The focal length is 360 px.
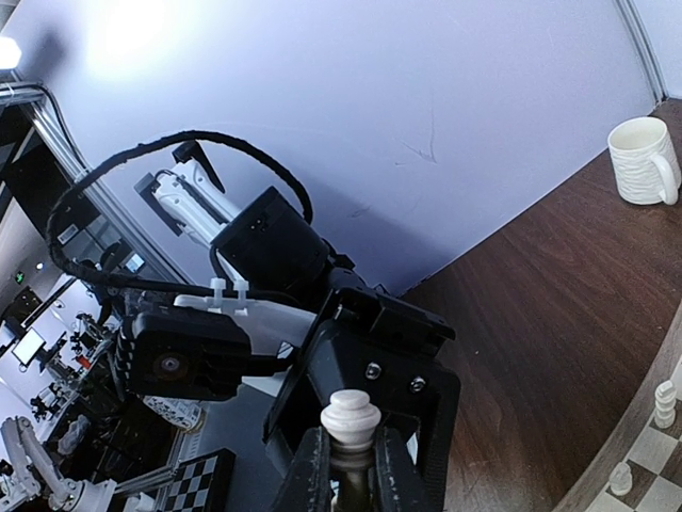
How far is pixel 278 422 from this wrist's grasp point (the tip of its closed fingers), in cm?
7.2

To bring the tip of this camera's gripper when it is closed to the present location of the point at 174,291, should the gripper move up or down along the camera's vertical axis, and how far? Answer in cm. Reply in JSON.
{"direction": "up", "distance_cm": 3.8}

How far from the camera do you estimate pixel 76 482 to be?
0.564m

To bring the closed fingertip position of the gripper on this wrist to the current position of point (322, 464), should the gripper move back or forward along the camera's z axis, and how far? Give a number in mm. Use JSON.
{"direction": "back", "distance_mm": 20}

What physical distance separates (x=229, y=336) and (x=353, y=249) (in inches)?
20.16

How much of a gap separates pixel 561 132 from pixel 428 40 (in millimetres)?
298

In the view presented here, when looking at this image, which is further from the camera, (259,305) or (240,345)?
(259,305)

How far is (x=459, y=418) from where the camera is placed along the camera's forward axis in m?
0.352

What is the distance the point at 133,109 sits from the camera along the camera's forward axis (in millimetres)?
516

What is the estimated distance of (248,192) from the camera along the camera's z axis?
0.587m

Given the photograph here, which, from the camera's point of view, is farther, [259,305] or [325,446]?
[259,305]

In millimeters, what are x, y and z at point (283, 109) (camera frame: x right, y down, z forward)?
(-99, -228, 538)

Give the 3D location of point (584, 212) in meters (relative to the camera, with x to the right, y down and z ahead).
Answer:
(0.348, -0.059, 0.447)

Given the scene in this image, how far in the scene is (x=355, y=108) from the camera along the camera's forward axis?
0.543 m

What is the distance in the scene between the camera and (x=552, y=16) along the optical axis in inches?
18.55

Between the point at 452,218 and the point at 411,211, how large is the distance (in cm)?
7.7

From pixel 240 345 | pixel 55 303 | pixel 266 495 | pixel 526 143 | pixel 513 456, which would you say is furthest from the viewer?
pixel 55 303

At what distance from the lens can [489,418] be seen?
0.327m

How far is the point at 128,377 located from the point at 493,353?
380 millimetres

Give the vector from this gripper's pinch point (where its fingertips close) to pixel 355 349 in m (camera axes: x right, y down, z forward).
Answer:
(0.002, -0.017, 0.045)

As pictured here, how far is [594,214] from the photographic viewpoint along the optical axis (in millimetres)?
430

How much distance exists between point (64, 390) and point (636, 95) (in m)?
3.755

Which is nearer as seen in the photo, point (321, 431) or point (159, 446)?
point (321, 431)

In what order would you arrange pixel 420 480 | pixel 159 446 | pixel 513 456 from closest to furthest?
pixel 420 480
pixel 513 456
pixel 159 446

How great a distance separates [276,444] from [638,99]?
84.3 centimetres

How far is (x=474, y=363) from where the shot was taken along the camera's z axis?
1.303 feet

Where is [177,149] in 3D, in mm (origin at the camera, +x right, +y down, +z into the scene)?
(-194, -119, 374)
